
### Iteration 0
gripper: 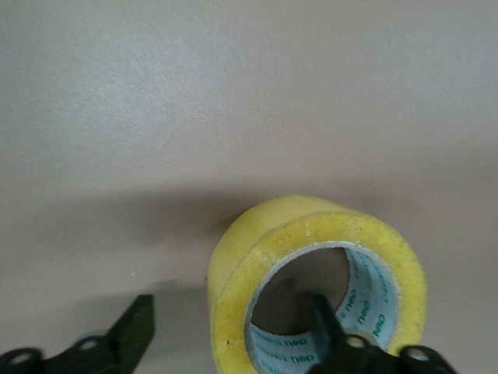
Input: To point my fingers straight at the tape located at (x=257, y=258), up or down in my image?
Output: Up in the wrist-cam view.

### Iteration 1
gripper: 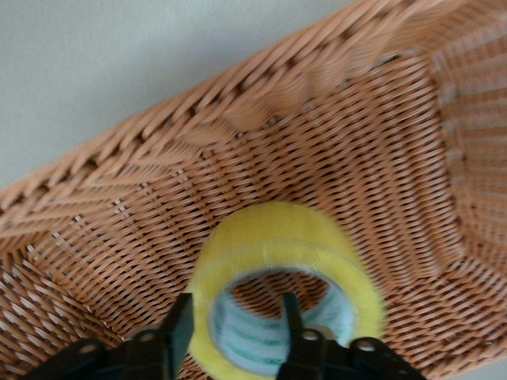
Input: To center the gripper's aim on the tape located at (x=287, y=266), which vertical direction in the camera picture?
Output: Shift up.
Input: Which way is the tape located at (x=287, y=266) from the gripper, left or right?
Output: Right for the tape located at (x=287, y=266).
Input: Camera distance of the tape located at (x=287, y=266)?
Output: That's 155 mm.
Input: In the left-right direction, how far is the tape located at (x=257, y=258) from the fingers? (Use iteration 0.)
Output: Just about 13 mm right.
